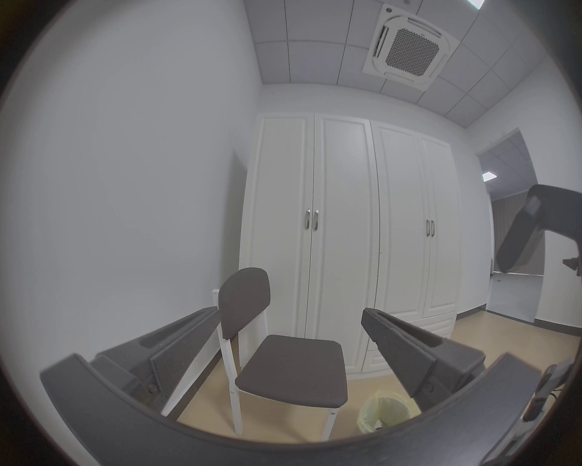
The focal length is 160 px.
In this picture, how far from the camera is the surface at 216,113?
80.9 centimetres
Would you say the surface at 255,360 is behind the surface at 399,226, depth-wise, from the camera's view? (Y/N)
N
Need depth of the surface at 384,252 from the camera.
82.1 centimetres
